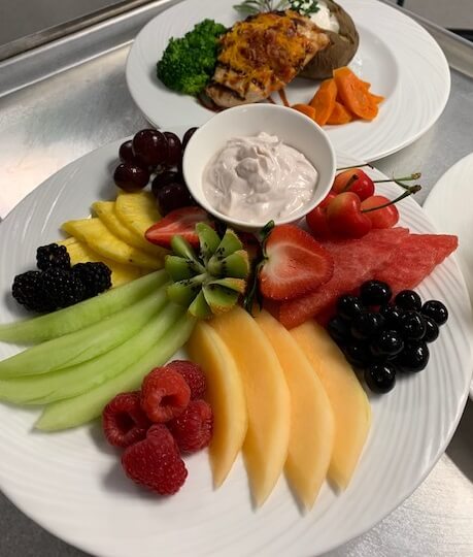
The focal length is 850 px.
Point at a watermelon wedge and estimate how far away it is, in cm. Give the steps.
Position in the image: (344, 273)
Endpoints: (282, 324), (406, 228)
Apparent size = √((406 - 282)² + (324 - 228)²) = 157 px
Real size ≈ 8.7 cm
Depth = focal length × real size / apparent size = 850 × 8.7 / 157 = 47.1 cm
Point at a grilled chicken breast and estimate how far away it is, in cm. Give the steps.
Position in the image: (263, 56)
Endpoints: (208, 95), (311, 22)
Apparent size = √((311 - 208)² + (95 - 22)²) = 126 px
Real size ≈ 9.4 cm
Depth = focal length × real size / apparent size = 850 × 9.4 / 126 = 63.4 cm
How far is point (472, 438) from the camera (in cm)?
48.2
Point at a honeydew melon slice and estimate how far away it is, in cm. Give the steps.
Position in the image: (115, 385)
Endpoints: (43, 430), (194, 325)
Apparent size = √((194 - 43)² + (430 - 325)²) = 184 px
Real size ≈ 9.5 cm
Depth = focal length × real size / apparent size = 850 × 9.5 / 184 = 43.9 cm
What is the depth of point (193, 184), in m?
0.504
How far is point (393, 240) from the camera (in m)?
0.483
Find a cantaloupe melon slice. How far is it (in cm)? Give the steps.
Position in the image: (259, 400)
Endpoints: (240, 307), (265, 499)
Apparent size = √((265 - 240)² + (499 - 307)²) = 194 px
Real size ≈ 9.8 cm
Depth = focal length × real size / apparent size = 850 × 9.8 / 194 = 42.9 cm
